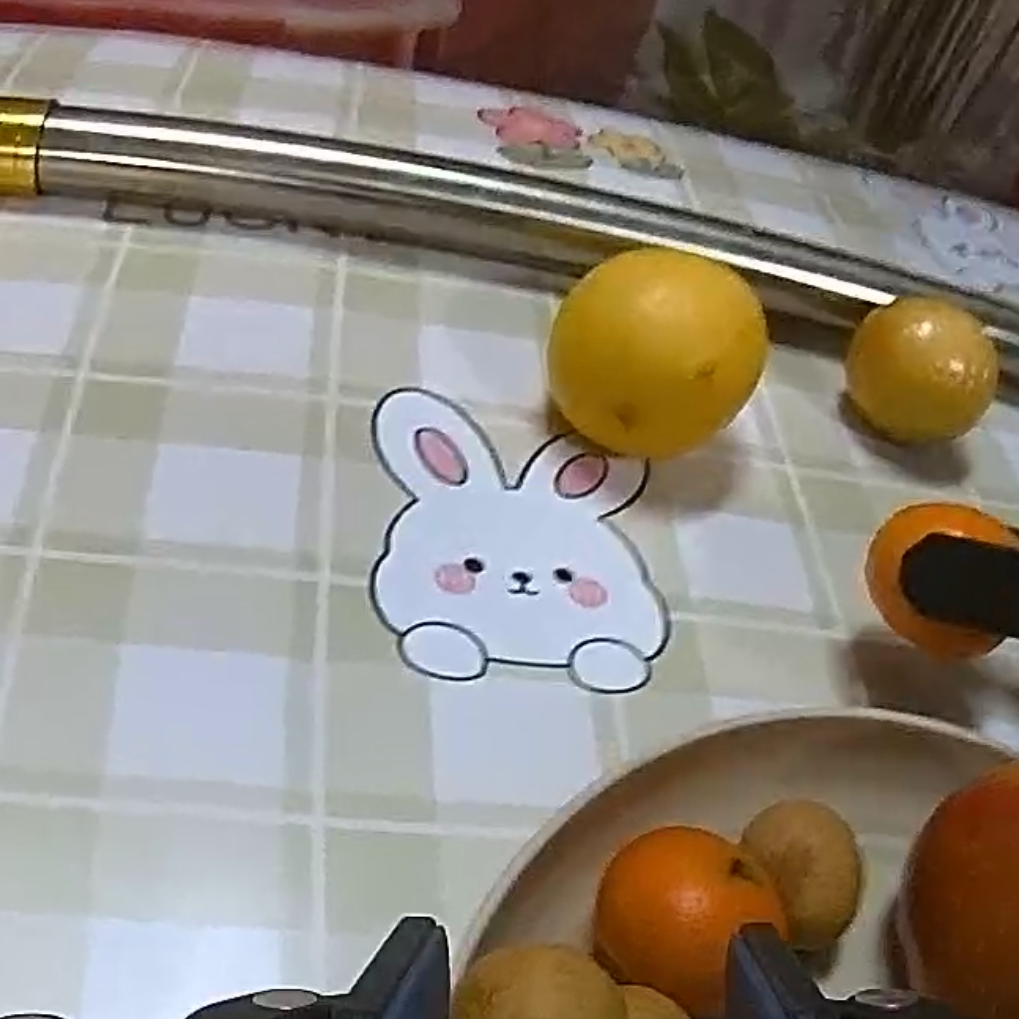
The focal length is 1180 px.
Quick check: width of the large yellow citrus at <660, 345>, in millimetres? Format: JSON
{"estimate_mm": 53}
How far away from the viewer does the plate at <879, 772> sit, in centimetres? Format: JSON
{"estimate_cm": 23.7}
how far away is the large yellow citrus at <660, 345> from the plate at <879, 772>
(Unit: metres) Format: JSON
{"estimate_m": 0.114}
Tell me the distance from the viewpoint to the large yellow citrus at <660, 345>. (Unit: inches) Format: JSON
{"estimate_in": 10.8}
